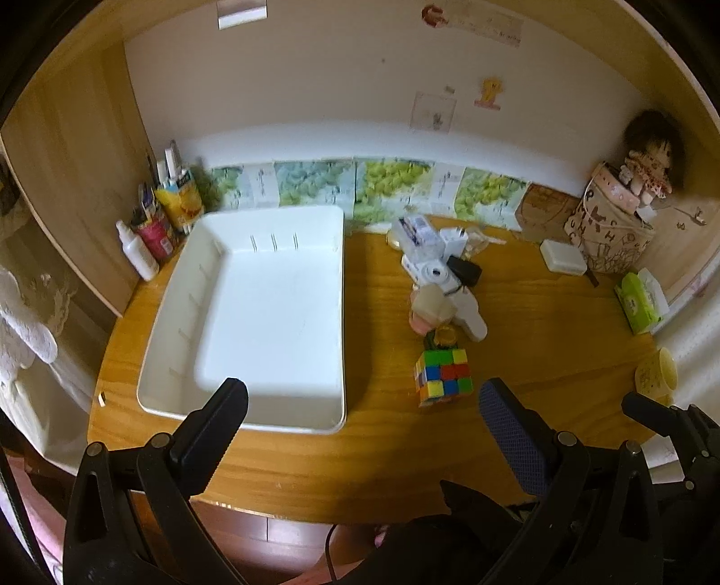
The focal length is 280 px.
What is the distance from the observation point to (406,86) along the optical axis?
371 mm

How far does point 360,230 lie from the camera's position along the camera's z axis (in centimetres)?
53.3

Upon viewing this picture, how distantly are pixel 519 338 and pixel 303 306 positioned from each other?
365 millimetres

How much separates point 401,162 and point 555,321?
1.439ft

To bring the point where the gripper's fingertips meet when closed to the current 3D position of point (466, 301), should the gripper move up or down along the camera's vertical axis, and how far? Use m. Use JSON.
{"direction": "up", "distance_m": 0.033}

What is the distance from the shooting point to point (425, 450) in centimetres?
31.7

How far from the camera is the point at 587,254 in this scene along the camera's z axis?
50.3 centimetres

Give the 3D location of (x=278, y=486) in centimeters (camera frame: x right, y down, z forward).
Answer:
(-10.3, 23.4, 28.1)

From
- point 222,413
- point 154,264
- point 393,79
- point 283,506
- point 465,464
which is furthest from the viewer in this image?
point 154,264

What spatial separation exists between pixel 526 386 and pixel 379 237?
0.38 meters

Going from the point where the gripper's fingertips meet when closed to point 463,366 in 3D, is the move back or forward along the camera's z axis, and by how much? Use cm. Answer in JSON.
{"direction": "forward", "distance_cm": 19.4}

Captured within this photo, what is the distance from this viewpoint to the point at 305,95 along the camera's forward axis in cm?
38.6

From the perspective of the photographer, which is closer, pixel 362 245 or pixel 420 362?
pixel 420 362

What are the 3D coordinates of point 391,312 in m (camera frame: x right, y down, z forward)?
(0.049, 0.018, 0.434)

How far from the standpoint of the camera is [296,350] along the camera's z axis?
39.2cm

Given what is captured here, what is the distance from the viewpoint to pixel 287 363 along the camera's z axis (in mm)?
380

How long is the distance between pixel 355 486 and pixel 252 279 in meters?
0.37

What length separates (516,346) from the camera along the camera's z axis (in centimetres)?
40.3

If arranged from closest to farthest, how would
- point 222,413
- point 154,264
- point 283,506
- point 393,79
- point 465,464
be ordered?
point 222,413
point 283,506
point 465,464
point 393,79
point 154,264

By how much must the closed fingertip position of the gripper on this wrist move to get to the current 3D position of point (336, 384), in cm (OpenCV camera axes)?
(-3.2, 8.1, 23.6)

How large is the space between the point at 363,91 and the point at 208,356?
0.51m

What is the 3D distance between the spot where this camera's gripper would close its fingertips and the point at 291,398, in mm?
260

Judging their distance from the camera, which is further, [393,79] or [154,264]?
[154,264]

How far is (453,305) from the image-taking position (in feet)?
1.28

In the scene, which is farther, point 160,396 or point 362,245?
point 362,245

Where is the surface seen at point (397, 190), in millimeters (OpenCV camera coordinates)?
(81, -241, 565)

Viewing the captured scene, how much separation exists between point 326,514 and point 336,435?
0.11m
